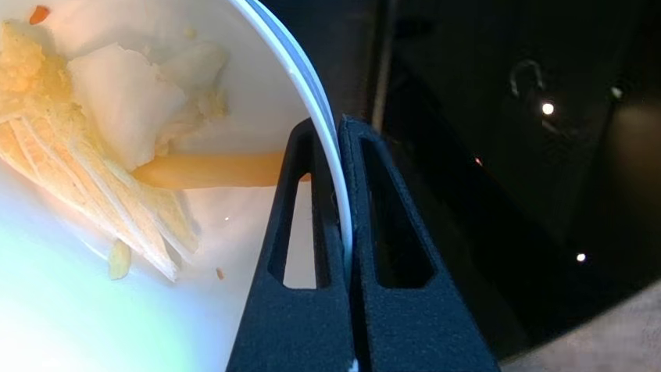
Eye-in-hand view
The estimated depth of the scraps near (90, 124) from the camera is 13.9 cm.
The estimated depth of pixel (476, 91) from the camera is 21.1 cm.
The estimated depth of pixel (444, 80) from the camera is 20.8 cm.
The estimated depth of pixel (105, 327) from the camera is 14.3 cm.
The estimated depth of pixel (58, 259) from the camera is 14.4 cm.
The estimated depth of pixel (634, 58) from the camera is 20.7 cm.
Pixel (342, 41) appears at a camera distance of 19.4 cm.
